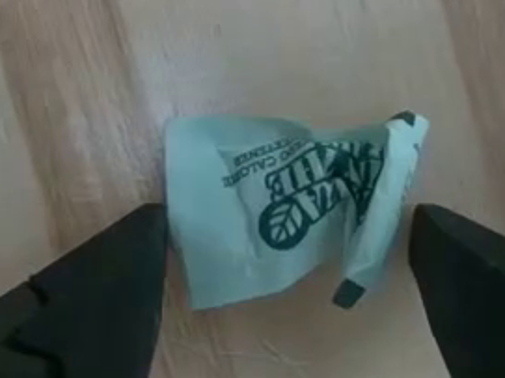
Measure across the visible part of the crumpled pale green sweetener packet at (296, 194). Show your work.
Physical size ~ 2.9 cm
Edge pixels: (295, 121), (298, 280)
Size in pixels = sqrt((298 - 295)**2 + (280 - 121)**2) = 159 px
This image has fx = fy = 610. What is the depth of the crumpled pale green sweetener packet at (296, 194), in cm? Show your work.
Depth = focal length * physical size / size in pixels = 610 * 2.9 / 159 = 11.1 cm
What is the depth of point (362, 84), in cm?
11.4
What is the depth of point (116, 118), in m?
0.116
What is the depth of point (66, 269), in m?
0.078
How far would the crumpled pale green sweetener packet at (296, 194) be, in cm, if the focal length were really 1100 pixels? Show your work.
Depth = focal length * physical size / size in pixels = 1100 * 2.9 / 159 = 20.1 cm
